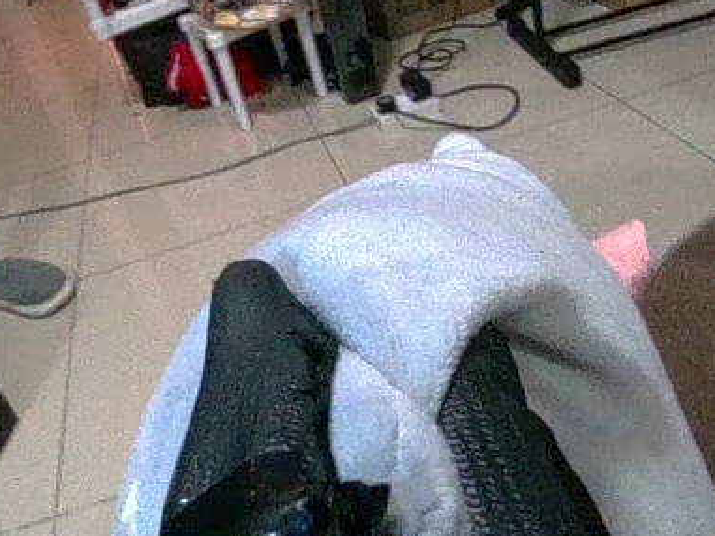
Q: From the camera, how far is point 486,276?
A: 3.0 inches
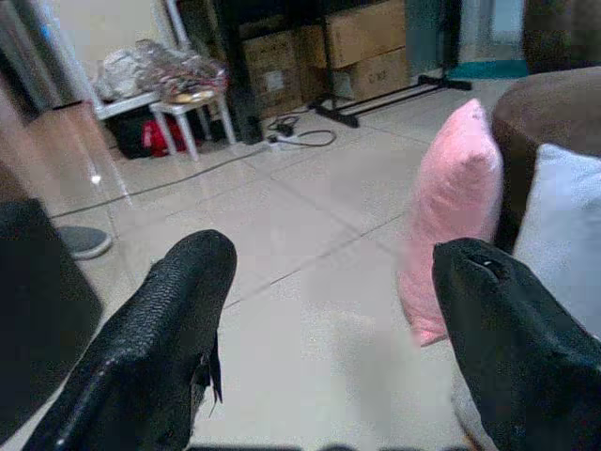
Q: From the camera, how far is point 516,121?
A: 21.8 inches
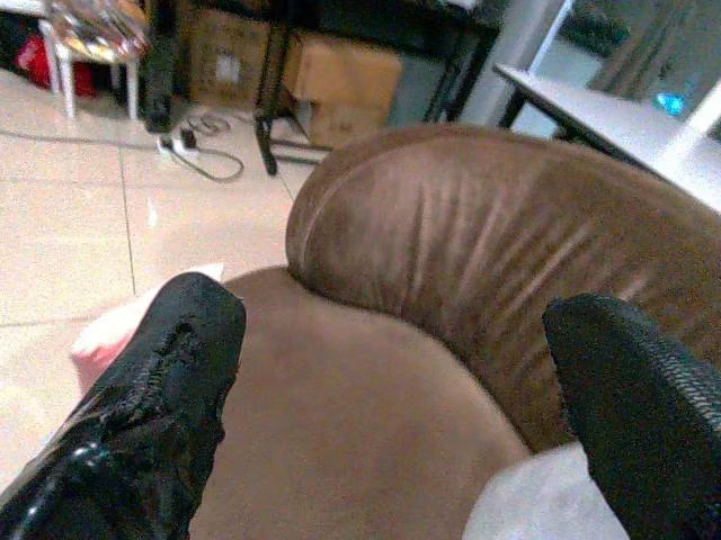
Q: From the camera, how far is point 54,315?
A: 39.7 inches
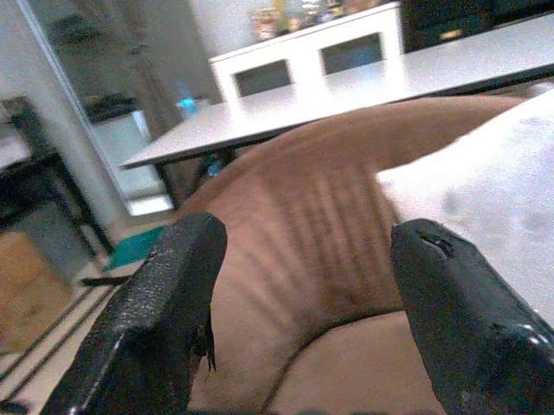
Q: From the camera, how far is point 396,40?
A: 49.8 inches
